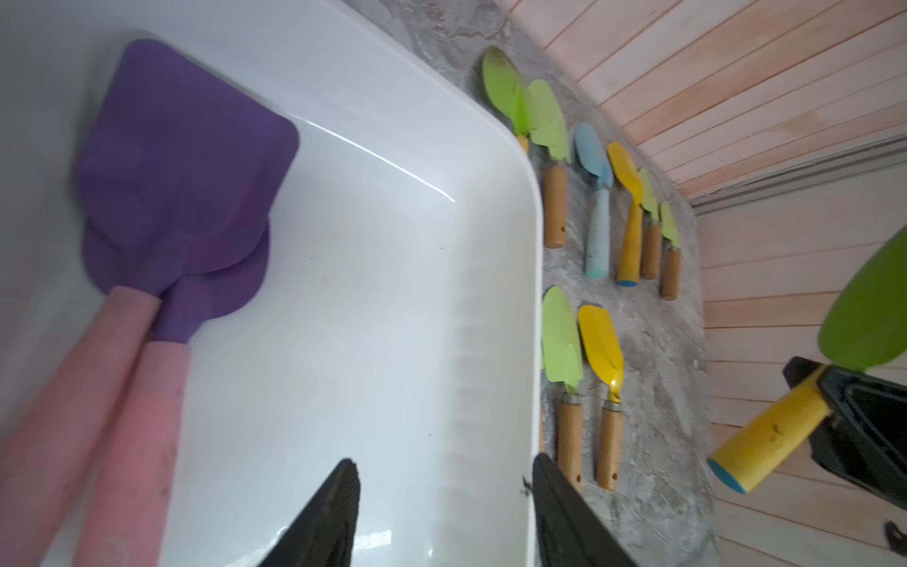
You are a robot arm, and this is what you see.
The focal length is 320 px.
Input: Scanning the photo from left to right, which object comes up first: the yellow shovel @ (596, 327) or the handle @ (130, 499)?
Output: The handle
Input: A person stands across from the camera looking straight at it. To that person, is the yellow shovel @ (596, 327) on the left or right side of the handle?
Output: Left
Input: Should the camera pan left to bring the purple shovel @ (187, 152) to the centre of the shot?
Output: Yes
